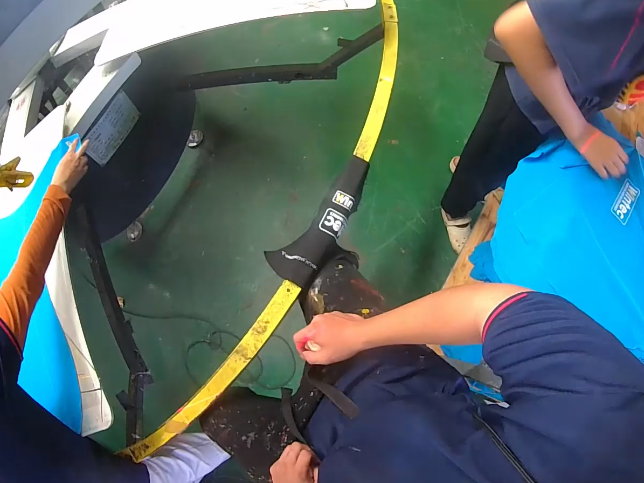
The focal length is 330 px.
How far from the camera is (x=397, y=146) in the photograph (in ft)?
4.963

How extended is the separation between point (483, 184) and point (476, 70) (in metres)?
1.214

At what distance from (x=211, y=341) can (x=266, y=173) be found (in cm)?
78.0

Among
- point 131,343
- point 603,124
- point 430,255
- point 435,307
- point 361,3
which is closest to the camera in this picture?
point 435,307

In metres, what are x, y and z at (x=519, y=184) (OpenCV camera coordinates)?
(0.405, -0.119, 0.589)

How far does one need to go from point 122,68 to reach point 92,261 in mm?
644

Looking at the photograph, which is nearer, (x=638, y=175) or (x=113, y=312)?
(x=638, y=175)

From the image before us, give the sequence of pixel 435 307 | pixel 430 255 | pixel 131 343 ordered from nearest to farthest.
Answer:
1. pixel 435 307
2. pixel 131 343
3. pixel 430 255

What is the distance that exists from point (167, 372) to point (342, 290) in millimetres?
1147

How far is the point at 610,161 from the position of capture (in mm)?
441

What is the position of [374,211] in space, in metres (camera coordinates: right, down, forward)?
(0.227, -0.131, 1.410)

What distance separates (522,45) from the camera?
367 millimetres

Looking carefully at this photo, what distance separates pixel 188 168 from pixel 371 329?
1.321m

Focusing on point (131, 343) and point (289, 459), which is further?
point (131, 343)

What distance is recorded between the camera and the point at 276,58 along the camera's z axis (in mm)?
1753

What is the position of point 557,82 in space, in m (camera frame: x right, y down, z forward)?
(0.380, -0.269, 0.399)

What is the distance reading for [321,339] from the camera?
53.8 cm

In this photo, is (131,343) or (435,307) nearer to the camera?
(435,307)

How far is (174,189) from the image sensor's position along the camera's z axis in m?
1.483

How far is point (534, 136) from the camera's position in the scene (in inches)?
22.99

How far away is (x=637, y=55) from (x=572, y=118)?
0.691 feet

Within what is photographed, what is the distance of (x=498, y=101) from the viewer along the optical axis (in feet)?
2.110

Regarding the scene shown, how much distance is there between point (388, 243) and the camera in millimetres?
1384
